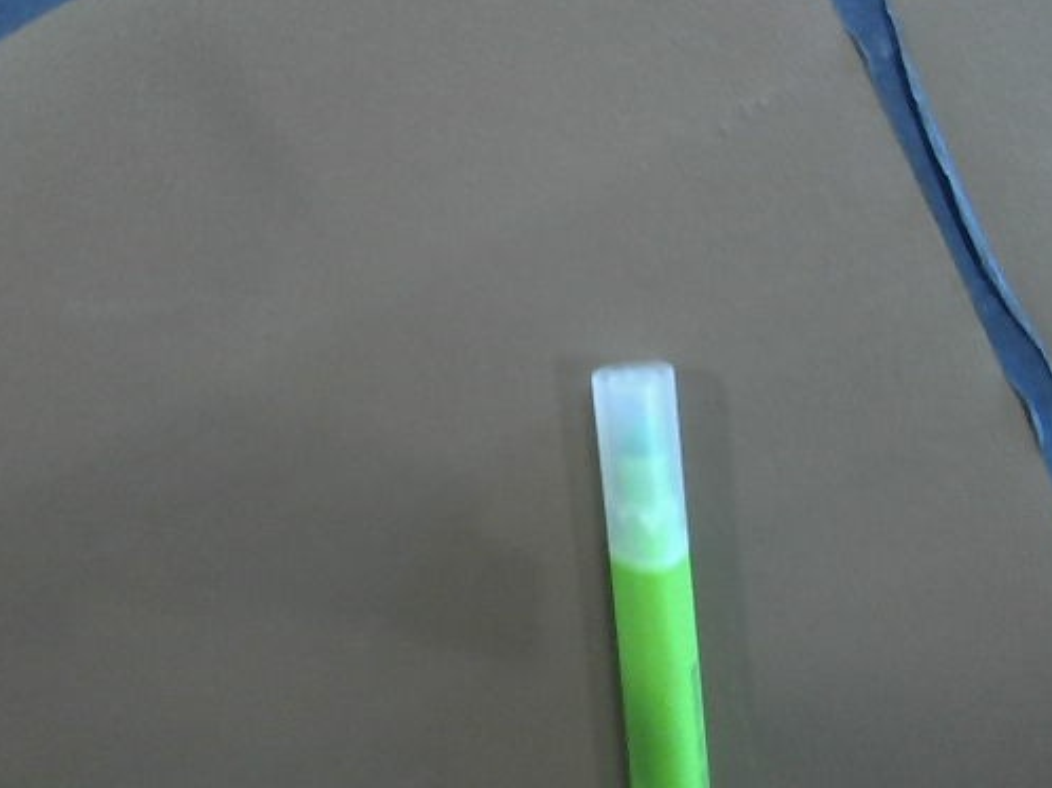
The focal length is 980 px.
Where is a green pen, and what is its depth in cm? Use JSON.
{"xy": [632, 396], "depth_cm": 18.7}
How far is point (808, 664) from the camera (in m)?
0.203
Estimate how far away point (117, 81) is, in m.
0.184
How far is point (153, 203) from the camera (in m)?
0.187
